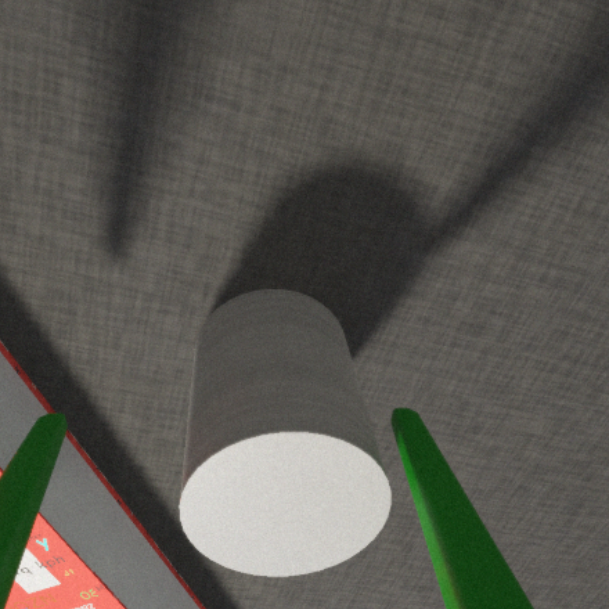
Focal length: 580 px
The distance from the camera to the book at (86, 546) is 16.6 cm.
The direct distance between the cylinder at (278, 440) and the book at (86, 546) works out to 9.3 cm.
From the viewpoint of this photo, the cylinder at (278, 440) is 11.0 cm away.
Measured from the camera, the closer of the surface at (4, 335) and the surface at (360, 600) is the surface at (4, 335).
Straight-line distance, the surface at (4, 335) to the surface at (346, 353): 9.5 cm.
